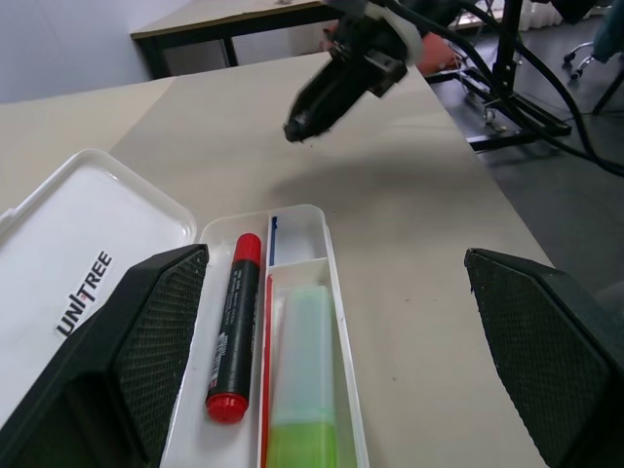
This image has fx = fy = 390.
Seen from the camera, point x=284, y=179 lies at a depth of 32.2 cm.
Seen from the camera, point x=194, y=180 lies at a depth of 35.1 cm.
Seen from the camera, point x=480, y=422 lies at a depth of 14.1 cm.
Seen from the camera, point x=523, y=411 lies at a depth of 7.7 cm.
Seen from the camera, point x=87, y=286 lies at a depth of 16.6 cm.
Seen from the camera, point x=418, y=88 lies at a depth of 44.4 cm.
